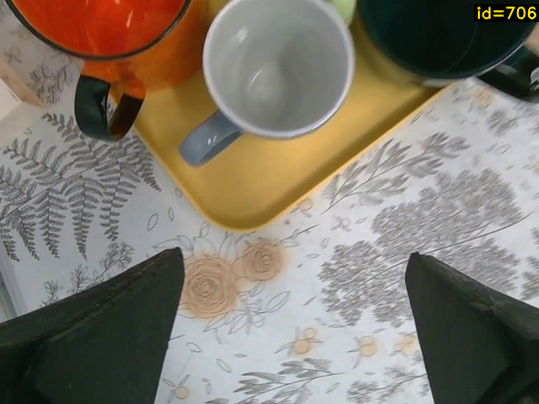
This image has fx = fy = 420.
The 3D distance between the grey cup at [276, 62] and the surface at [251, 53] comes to 3 centimeters.
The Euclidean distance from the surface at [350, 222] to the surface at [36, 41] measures 24 centimeters.
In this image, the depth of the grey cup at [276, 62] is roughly 27 centimeters.
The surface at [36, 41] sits 28 centimeters from the camera.
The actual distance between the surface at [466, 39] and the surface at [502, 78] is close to 5 centimeters.
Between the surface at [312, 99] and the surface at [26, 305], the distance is 23 centimeters.
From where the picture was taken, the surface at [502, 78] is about 22 centimeters away.
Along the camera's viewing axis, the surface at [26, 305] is 29 centimeters out.
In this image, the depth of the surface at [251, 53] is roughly 24 centimeters.
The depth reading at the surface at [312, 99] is 24 centimeters.
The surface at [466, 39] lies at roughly 25 centimeters from the camera.
